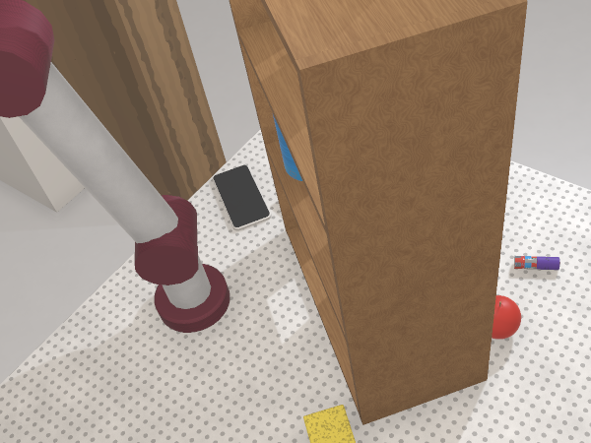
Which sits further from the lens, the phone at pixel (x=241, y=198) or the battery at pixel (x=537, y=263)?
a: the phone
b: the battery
a: the phone
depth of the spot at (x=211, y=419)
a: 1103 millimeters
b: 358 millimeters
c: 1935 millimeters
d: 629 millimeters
a: 1103 millimeters
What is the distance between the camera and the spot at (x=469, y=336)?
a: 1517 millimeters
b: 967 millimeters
b: 967 millimeters
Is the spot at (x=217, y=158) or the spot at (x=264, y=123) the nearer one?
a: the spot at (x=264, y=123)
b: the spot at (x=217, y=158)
a: the spot at (x=264, y=123)
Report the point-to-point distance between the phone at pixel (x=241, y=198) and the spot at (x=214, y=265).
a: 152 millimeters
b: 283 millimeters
a: 152 millimeters
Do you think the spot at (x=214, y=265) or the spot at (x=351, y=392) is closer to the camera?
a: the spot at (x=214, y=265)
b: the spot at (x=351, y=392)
b: the spot at (x=351, y=392)
